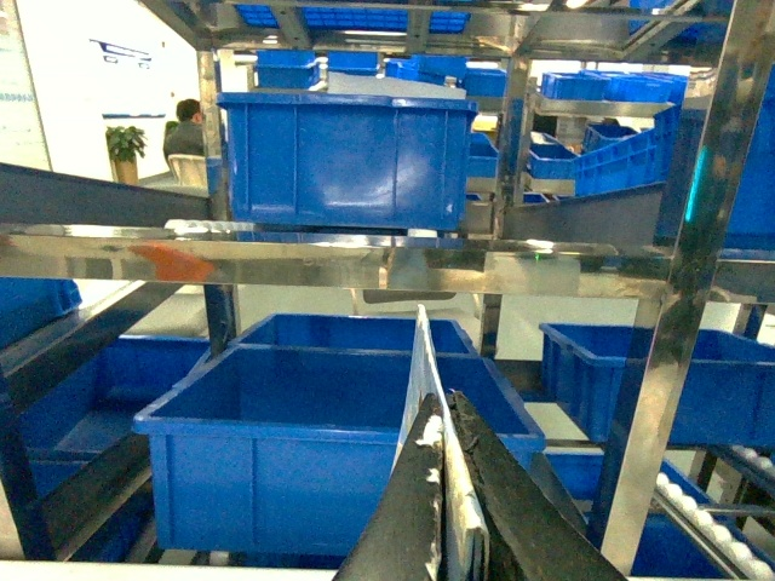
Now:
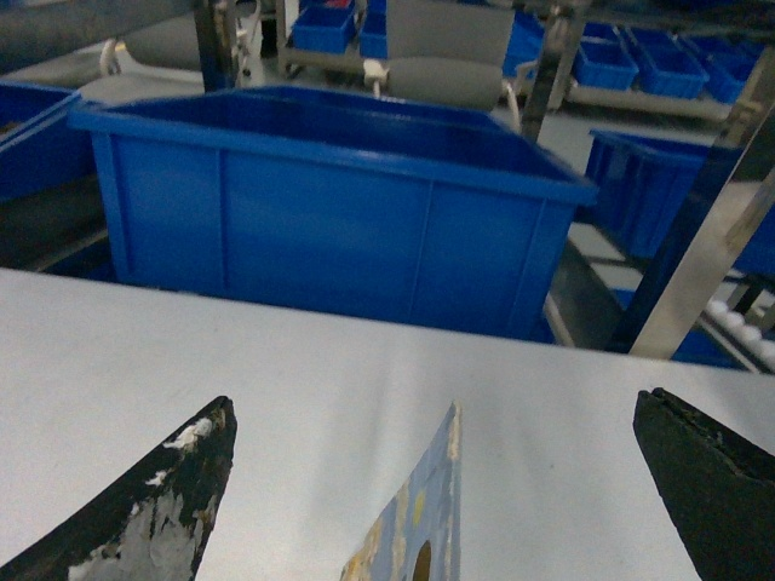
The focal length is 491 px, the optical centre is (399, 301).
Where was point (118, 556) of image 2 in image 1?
on the gripper
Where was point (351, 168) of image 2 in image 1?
[354, 442]
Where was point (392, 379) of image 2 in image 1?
out of view
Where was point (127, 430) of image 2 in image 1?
out of view
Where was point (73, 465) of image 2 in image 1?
out of view
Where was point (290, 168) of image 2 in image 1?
[306, 446]
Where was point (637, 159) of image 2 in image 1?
[580, 360]
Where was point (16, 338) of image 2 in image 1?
out of view
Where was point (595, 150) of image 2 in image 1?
[546, 343]
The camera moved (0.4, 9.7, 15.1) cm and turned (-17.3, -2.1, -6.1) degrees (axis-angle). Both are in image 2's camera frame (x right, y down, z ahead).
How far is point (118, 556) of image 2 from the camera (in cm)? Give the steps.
Match in image 1: it moves with the camera, so can't triangulate
Estimated depth ≈ 6.4 cm
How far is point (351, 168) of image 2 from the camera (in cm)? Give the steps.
Match in image 1: (354, 442)
Lens distortion: small
With the camera's turn undone = (354, 442) rotated by (17.3, 2.1, 6.1) degrees = (367, 286)
Disparity in y = 286 - 168 = 118 px
Pixels from centre = 286 - 301 = -15 px
Depth = (focal length * move down - pixels from centre * move ahead) / disparity = (491 * 9.7 - (-15) * 15.1) / 118 = (4762.7 - (-226.5)) / 118 = 4989.2 / 118 = 42.3 cm
